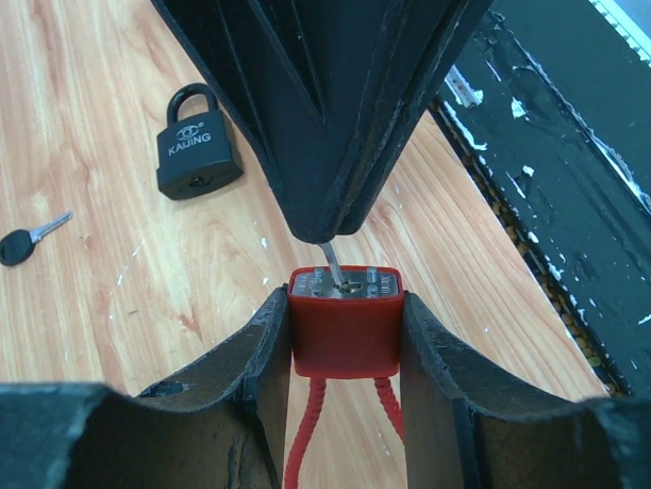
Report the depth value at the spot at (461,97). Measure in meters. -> 0.302 meters.
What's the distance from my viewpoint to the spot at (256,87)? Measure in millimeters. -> 110 millimeters.
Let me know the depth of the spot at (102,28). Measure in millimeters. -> 421 millimeters.
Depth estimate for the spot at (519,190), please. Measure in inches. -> 10.7 inches.
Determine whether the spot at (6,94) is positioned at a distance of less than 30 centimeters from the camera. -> No.
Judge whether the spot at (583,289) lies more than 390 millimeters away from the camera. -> No.
